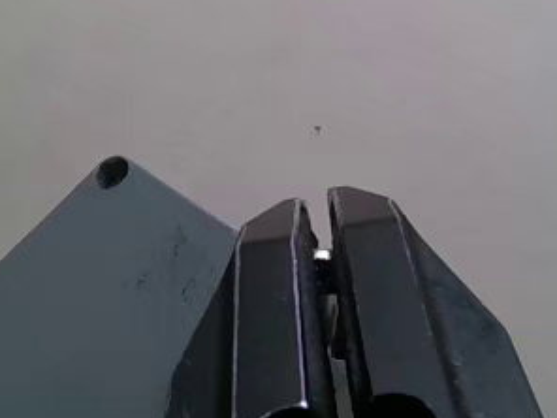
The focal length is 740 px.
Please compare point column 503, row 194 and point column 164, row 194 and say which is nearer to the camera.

Point column 164, row 194.

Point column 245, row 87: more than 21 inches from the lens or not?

No.

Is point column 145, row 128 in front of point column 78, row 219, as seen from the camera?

No.

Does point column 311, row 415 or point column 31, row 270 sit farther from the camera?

Point column 31, row 270.

